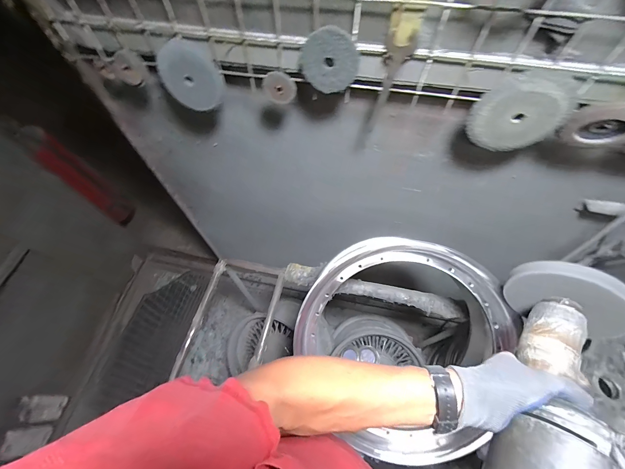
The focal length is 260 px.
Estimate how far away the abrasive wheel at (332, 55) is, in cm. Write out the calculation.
Edges: (328, 25), (328, 94)
Real size: about 10.5 cm
Apparent size = 94 - 25 = 69 px
Depth = focal length * real size / apparent size = 260 * 10.5 / 69 = 39.6 cm
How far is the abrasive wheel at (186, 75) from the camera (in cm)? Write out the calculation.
Edges: (190, 40), (190, 109)
Real size: about 12.0 cm
Apparent size = 109 - 40 = 69 px
Depth = focal length * real size / apparent size = 260 * 12.0 / 69 = 45.2 cm
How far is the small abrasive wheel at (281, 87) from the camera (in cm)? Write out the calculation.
Edges: (262, 87), (297, 87)
Real size: about 6.0 cm
Apparent size = 297 - 262 = 35 px
Depth = focal length * real size / apparent size = 260 * 6.0 / 35 = 44.6 cm
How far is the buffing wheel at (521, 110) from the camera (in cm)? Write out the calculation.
Edges: (467, 137), (576, 82)
Real size: about 19.4 cm
Apparent size = sqrt((576 - 467)^2 + (137 - 82)^2) = 122 px
Depth = focal length * real size / apparent size = 260 * 19.4 / 122 = 41.3 cm
